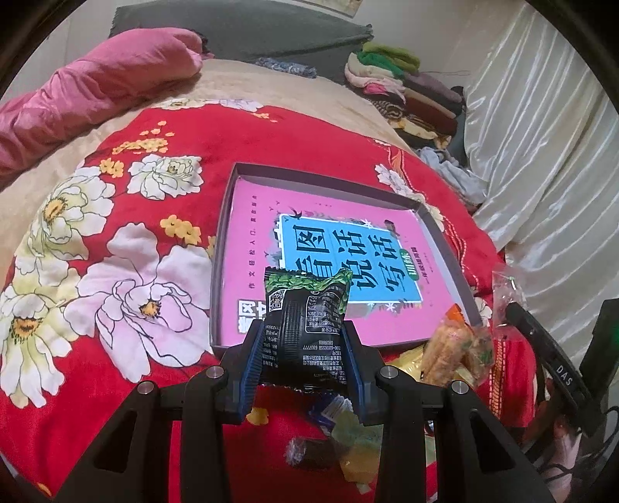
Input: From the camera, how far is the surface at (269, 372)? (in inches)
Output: I'd estimate 3.9in.
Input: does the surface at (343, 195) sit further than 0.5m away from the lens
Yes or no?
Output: No.
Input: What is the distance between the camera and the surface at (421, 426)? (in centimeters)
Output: I'd say 4.8cm.
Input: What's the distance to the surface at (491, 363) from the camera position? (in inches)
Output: Maybe 7.6in.
